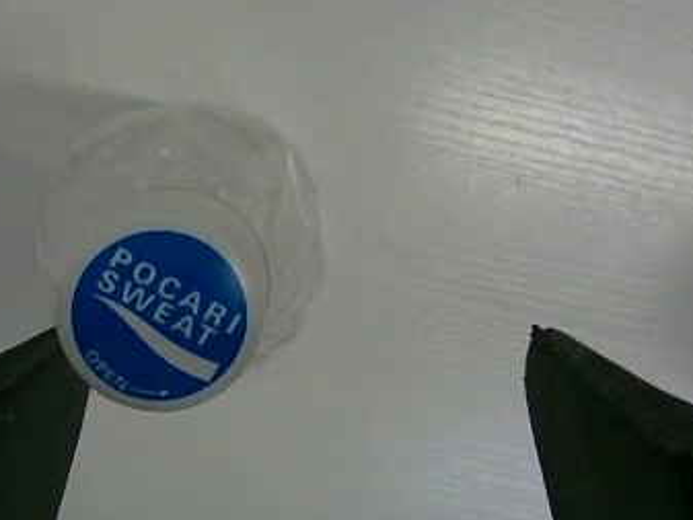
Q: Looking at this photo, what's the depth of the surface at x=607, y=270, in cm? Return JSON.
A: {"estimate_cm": 34.4}
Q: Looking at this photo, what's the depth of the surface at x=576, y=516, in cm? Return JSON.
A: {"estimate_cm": 11.8}
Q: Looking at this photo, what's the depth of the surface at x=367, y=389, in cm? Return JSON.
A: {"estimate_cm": 34.4}
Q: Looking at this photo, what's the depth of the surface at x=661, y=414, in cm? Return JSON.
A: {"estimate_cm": 9.8}
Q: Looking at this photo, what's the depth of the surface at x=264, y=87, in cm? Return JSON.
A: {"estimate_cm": 31.8}
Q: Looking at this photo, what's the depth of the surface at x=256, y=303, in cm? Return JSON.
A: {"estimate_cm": 11.9}
